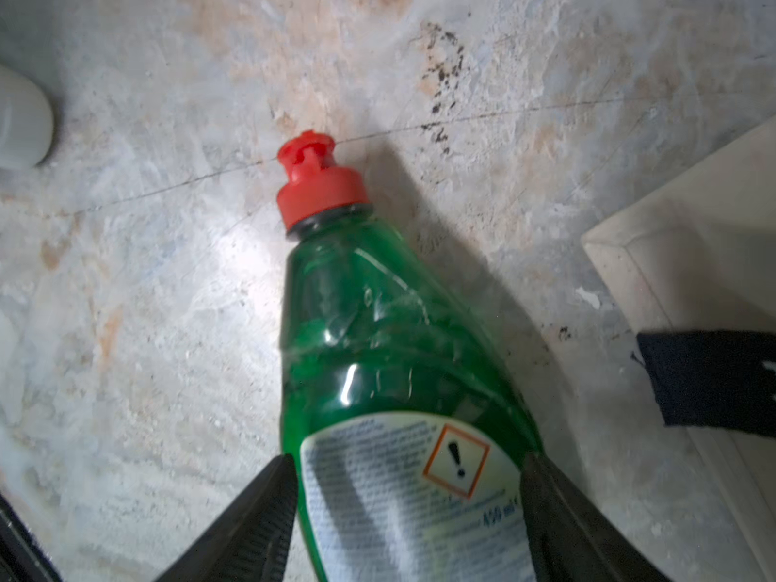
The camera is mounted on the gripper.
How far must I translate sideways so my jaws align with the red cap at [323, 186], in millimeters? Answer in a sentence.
Centering the tool tip on the red cap at [323, 186] calls for a sideways translation of 25 millimeters left.
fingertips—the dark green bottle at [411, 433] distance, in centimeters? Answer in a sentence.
The distance separating the dark green bottle at [411, 433] from the fingertips is 1.5 centimeters.
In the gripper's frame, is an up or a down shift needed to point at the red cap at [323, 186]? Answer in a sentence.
In the end effector's frame, the vertical direction toward the red cap at [323, 186] is up.
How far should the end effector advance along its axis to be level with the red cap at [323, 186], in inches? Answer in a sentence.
The forward distance from the fingertips along the approach axis to the red cap at [323, 186] is 1.6 inches.
